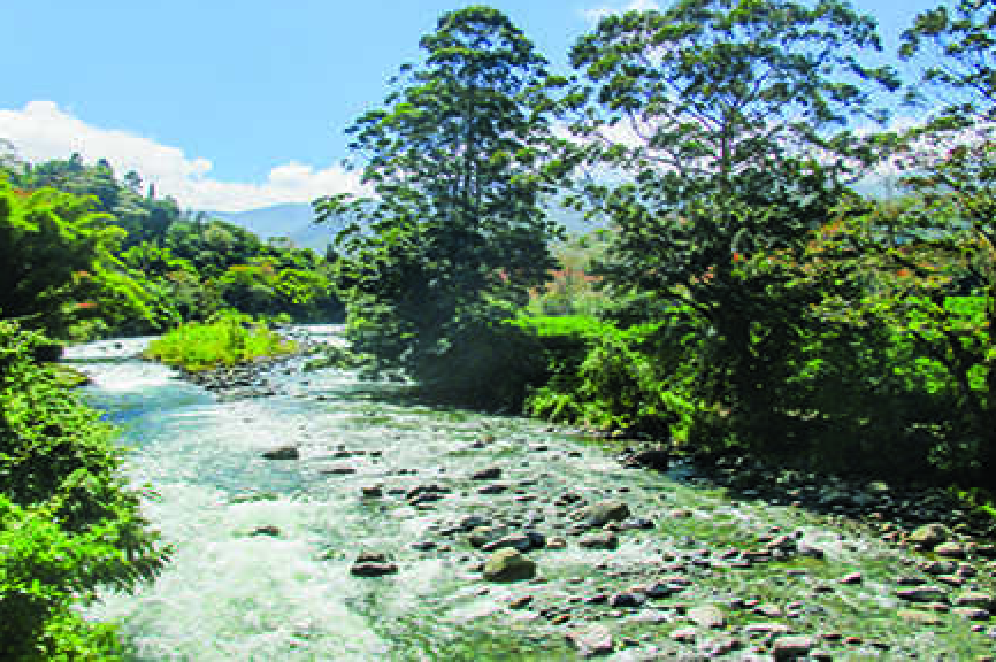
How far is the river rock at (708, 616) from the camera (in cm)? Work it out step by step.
Opposite edges: (687, 615), (725, 615)
True span ≈ 29.3 cm
Span in pixels = 725 − 687 = 38 px
Focal length ≈ 650 px
Distance = focal length × true span ÷ span in pixels = 650 × 29.3 ÷ 38 = 501.2 cm
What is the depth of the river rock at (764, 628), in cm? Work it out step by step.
Opposite edges: (742, 629), (792, 629)
True span ≈ 36.7 cm
Span in pixels = 792 − 742 = 50 px
Distance = focal length × true span ÷ span in pixels = 650 × 36.7 ÷ 50 = 477.1 cm
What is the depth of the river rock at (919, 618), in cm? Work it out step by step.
Opposite edges: (897, 613), (941, 621)
True span ≈ 34.2 cm
Span in pixels = √((941 − 897)² + (621 − 613)²) = 45 px
Distance = focal length × true span ÷ span in pixels = 650 × 34.2 ÷ 45 = 494.0 cm
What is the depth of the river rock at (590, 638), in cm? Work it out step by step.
Opposite edges: (568, 638), (614, 638)
True span ≈ 32.8 cm
Span in pixels = 614 − 568 = 46 px
Distance = focal length × true span ÷ span in pixels = 650 × 32.8 ÷ 46 = 463.5 cm
